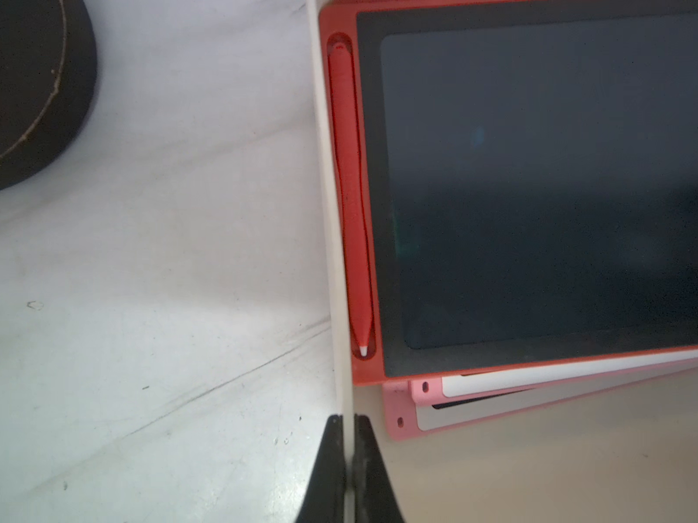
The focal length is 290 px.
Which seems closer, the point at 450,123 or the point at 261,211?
the point at 450,123

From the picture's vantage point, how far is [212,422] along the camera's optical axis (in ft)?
0.460

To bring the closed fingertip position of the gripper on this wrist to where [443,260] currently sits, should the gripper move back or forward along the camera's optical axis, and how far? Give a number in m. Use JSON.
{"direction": "forward", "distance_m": 0.024}

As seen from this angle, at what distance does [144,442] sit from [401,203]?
156 millimetres

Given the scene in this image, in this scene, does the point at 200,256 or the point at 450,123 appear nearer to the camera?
the point at 450,123

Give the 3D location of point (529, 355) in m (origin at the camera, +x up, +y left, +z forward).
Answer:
(-0.038, -0.077, 0.128)

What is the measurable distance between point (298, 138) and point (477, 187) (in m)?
0.086

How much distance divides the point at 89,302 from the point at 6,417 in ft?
0.187

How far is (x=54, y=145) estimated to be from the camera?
0.390 feet

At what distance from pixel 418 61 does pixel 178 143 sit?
4.35 inches

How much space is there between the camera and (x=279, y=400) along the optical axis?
146 millimetres

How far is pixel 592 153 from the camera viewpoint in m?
0.123

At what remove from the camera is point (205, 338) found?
0.139 m

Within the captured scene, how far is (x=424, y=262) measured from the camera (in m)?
0.119

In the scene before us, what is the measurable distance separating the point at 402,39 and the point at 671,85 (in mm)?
114

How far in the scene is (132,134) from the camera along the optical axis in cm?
13.1

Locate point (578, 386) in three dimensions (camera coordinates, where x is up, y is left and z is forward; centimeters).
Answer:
(-6.5, -12.7, 16.6)

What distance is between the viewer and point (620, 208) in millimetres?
126

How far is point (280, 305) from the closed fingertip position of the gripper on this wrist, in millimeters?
66

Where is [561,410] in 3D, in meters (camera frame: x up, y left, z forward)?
(-0.077, -0.117, 0.166)

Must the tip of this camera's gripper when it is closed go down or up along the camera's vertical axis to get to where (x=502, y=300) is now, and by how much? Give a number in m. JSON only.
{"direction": "up", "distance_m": 0.035}

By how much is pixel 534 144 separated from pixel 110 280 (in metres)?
0.192

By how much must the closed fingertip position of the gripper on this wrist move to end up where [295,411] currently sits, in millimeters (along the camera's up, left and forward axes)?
(-21, 24, 52)

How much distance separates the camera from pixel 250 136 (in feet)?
0.463
